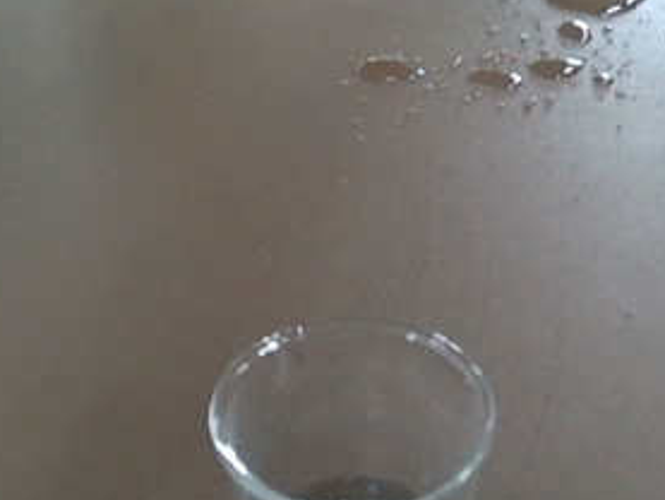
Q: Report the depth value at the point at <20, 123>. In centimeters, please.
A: Its depth is about 36.4 centimeters.
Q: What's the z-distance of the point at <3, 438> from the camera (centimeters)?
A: Approximately 23.0 centimeters.
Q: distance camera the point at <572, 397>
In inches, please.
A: Looks like 9.5 inches.
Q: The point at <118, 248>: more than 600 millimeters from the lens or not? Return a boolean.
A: false
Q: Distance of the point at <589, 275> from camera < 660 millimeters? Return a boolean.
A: true
